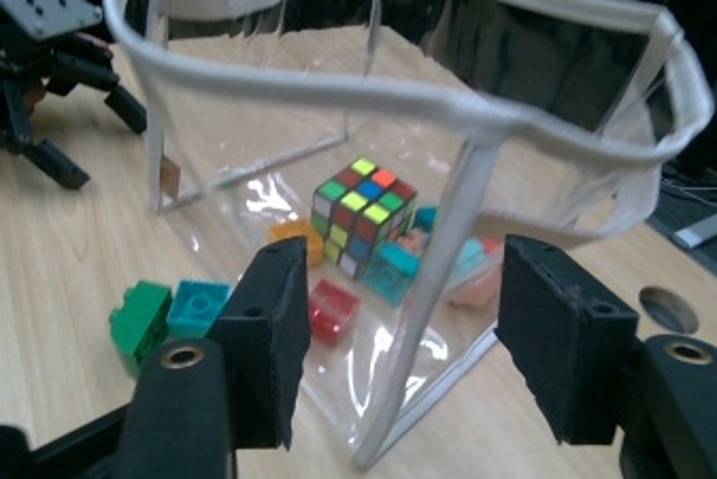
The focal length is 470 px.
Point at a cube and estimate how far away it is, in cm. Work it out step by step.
Pixel: (362, 201)
Opposite edges: (323, 247), (394, 176)
Apparent span = sqrt((394 - 323)^2 + (247 - 176)^2) = 100 px
Actual span ≈ 7.4 cm
Distance = focal length * actual span / apparent span = 470 * 7.4 / 100 = 34.8 cm
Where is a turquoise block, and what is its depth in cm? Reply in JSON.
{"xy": [201, 296], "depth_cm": 28.7}
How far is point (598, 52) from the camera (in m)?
0.243
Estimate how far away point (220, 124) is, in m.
0.453
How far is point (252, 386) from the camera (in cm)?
7.0
